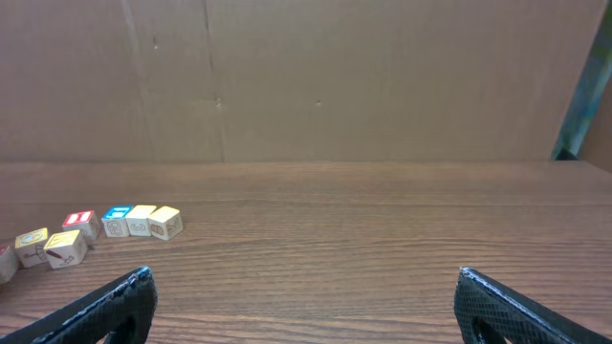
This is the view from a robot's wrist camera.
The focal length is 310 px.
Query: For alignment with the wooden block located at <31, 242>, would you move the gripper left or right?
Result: left
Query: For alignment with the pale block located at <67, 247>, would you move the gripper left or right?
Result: left
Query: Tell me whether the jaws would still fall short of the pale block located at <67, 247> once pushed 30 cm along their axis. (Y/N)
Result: N
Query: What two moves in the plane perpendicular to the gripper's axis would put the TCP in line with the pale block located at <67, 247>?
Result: left 27.5 cm and down 15.7 cm
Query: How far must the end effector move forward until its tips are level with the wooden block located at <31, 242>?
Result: approx. 21.7 cm
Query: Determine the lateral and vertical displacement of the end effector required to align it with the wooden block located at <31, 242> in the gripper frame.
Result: left 31.9 cm and down 15.4 cm
